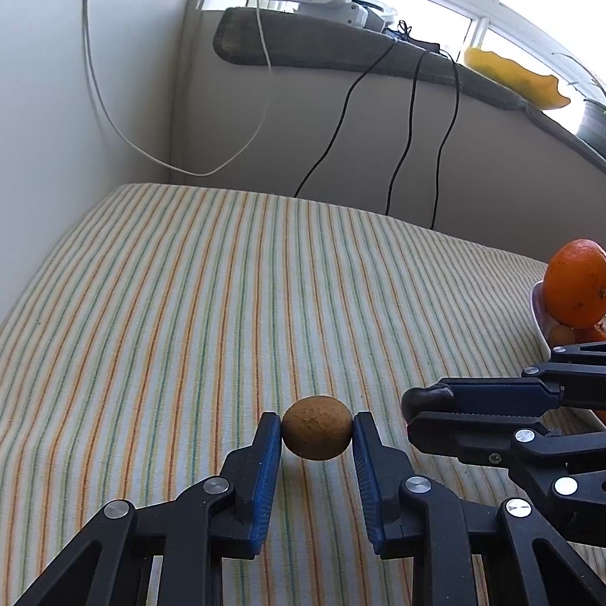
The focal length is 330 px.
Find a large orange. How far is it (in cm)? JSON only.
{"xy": [578, 282], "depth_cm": 18.4}
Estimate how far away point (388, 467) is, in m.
0.085
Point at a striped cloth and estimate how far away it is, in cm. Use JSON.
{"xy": [161, 329], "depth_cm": 15.9}
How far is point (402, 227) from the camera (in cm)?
28.8
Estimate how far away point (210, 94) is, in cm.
31.3
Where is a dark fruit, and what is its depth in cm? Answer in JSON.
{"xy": [423, 399], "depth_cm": 12.8}
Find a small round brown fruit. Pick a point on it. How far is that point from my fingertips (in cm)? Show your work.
Where the fingertips would meet: pixel (316, 421), depth: about 13.1 cm
Small round brown fruit: pixel (317, 427), depth: about 10.9 cm
Ahead = object depth - fingertip depth = 10.9 - 13.1 = -2.2 cm
Right of the fingertips: about 0.0 cm
Down from the fingertips: about -0.4 cm
Total distance = sqrt(ahead^2 + right^2 + down^2) = sqrt((-2.2)^2 + 0.0^2 + (-0.4)^2) = 2.2 cm
